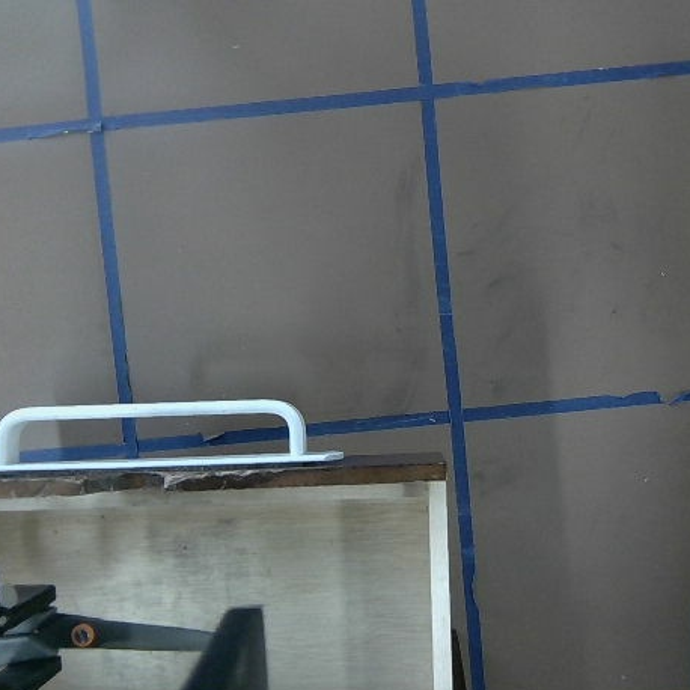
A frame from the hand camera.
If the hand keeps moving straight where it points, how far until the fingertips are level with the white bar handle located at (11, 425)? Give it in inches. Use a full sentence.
To be level with the white bar handle located at (11, 425), the gripper must still advance 8.5 in.

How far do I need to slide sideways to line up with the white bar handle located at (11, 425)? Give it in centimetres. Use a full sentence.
For the fingers to line up with the white bar handle located at (11, 425), the hand should shift 23.2 cm left.

